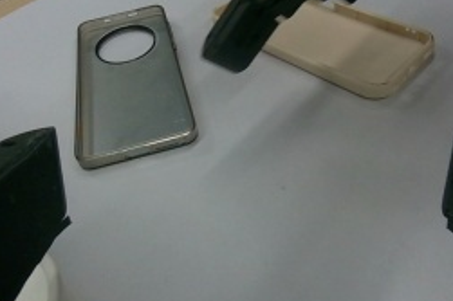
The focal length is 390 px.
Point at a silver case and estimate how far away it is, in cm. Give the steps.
Position in the image: (136, 121)
Endpoints: (78, 98), (180, 72)
Size in pixels = √((180 - 78)² + (98 - 72)²) = 105 px
Real size ≈ 8.0 cm
Depth = focal length · real size / size in pixels = 390 · 8.0 / 105 = 29.7 cm
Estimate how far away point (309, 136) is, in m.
0.25
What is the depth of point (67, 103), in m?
0.30
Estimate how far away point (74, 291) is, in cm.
19.1
